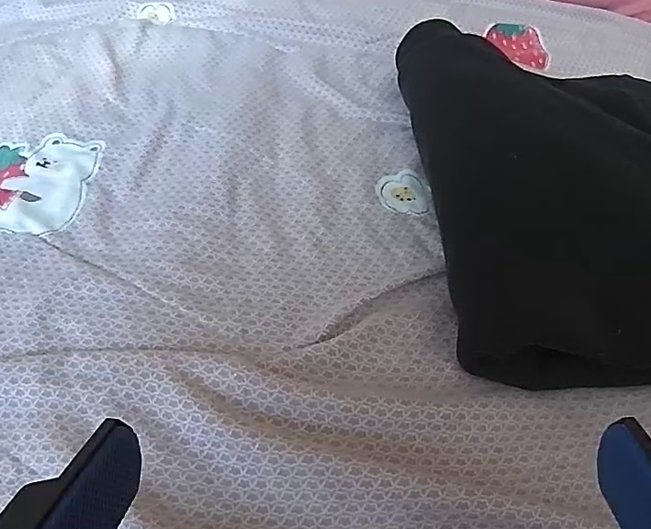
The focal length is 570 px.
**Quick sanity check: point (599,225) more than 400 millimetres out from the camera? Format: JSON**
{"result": false}

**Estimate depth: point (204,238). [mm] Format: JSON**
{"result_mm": 269}

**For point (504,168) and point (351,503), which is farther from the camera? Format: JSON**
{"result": "point (504,168)"}

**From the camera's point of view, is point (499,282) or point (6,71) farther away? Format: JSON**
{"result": "point (6,71)"}

